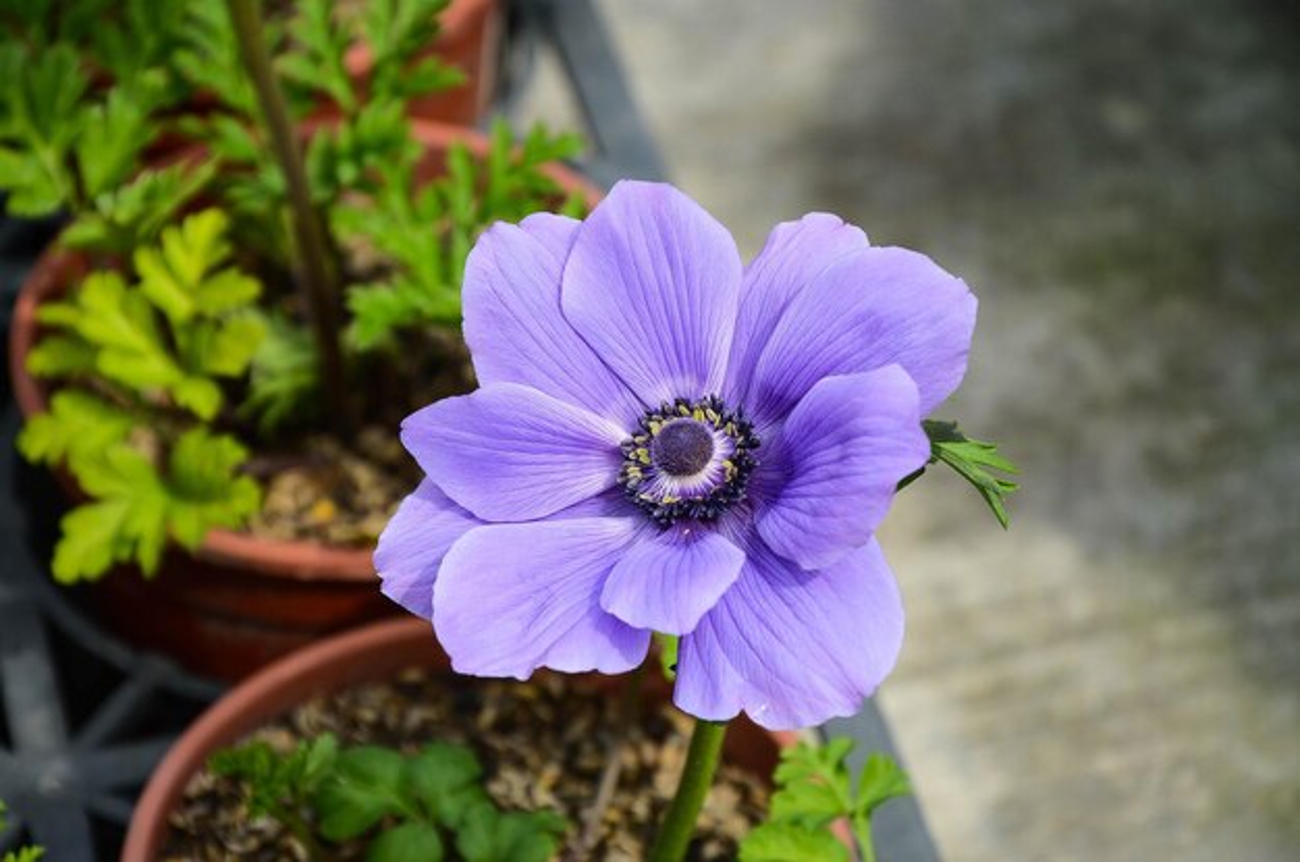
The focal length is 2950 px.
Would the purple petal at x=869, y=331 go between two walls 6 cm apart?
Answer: yes
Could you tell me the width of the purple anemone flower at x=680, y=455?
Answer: 8.8 cm
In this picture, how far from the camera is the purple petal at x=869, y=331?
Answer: 44.3 cm
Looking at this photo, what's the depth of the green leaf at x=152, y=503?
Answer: 57.9 cm
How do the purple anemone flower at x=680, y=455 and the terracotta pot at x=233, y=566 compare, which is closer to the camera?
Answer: the purple anemone flower
